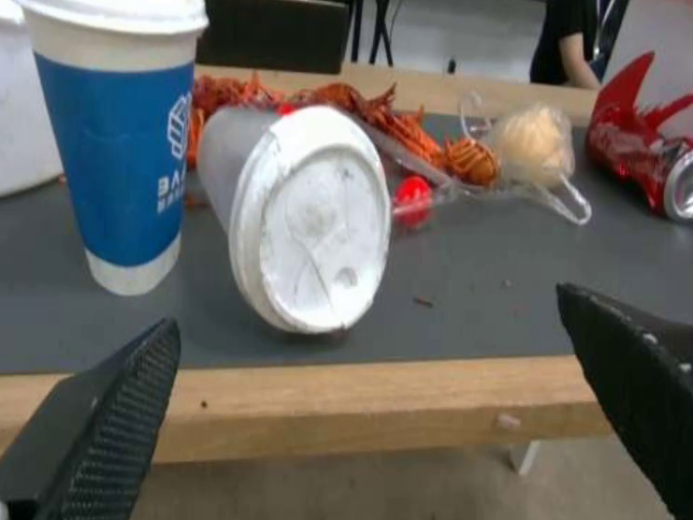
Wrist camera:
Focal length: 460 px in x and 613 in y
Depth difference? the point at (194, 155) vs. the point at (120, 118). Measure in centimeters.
16.9
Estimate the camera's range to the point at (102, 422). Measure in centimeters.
7.8
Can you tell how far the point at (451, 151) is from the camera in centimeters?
41.1
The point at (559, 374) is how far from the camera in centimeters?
24.2
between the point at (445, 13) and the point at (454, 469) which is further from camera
point at (445, 13)
